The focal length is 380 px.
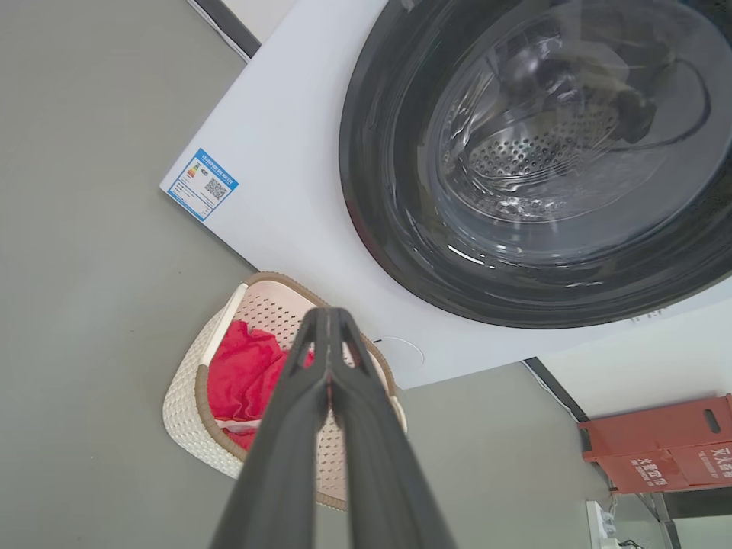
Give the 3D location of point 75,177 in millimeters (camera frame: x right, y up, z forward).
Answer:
(-404, 135, 476)

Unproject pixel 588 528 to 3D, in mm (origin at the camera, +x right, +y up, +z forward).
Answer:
(708, -813, 1235)

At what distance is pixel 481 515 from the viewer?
2.820ft

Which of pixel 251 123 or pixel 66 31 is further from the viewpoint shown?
pixel 66 31

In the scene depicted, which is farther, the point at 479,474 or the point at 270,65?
the point at 479,474

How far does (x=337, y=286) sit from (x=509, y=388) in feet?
2.758

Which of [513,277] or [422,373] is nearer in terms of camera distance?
[513,277]

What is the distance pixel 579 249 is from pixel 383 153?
0.288 metres

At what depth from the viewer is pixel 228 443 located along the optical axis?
358 millimetres

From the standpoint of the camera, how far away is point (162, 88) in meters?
0.657

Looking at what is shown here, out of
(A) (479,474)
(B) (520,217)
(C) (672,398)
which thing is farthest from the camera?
(C) (672,398)

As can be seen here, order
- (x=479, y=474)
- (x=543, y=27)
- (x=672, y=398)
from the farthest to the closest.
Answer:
(x=672, y=398)
(x=479, y=474)
(x=543, y=27)

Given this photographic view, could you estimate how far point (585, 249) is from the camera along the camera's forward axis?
50.1 centimetres

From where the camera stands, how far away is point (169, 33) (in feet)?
2.394

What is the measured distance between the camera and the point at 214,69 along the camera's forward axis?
31.08 inches

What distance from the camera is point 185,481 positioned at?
0.444m

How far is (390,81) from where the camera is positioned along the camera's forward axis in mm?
368

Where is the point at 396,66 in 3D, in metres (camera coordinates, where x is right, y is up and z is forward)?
(0.029, 0.202, 0.358)

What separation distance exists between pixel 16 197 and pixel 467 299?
61.1cm

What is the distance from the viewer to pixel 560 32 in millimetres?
346

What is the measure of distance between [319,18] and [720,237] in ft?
1.623

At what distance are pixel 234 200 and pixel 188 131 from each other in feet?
0.806

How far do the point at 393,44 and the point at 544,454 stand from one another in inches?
49.97
